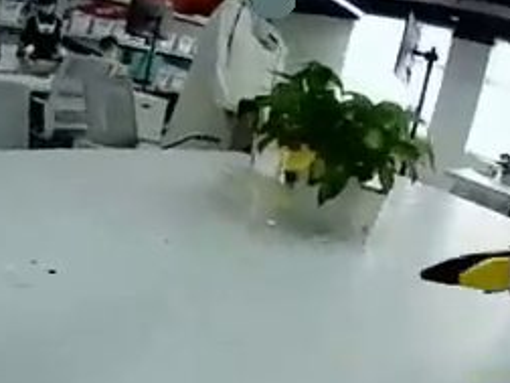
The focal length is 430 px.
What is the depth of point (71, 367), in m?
0.32
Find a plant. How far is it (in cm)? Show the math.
Location: (359, 140)
Opposite edges: (277, 81), (392, 183)
Apparent span = √((392 − 277)² + (183 − 81)²) = 154 px
Physical span ≈ 31.3 cm
Depth = focal length × physical span / apparent span = 430 × 31.3 / 154 = 87.4 cm
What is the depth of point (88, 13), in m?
4.34
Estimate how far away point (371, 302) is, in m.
0.60
